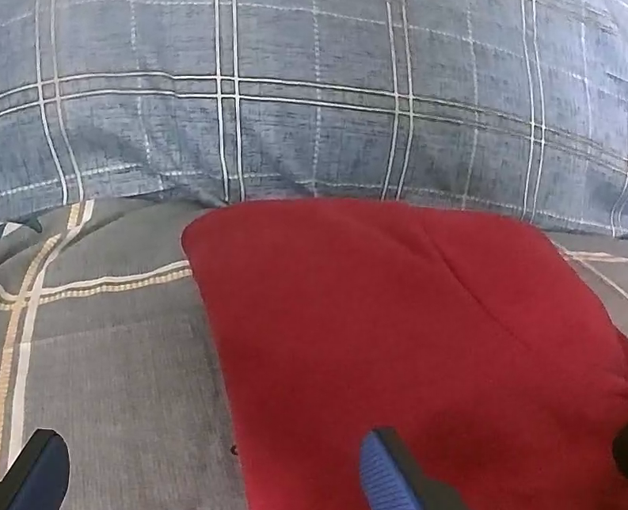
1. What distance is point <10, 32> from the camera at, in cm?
Point <10, 32> sits about 32.1 centimeters away.
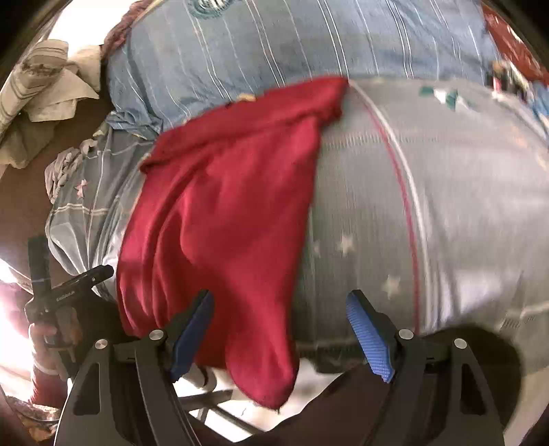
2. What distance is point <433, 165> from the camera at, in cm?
Point <433, 165> sits about 16.8 centimeters away.
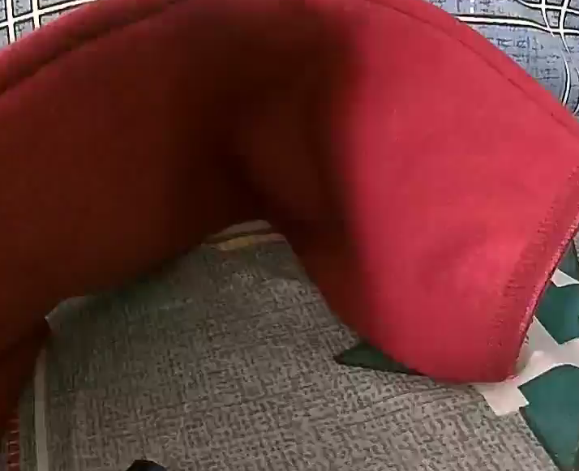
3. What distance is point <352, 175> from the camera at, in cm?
Point <352, 175> sits about 12.7 centimeters away.
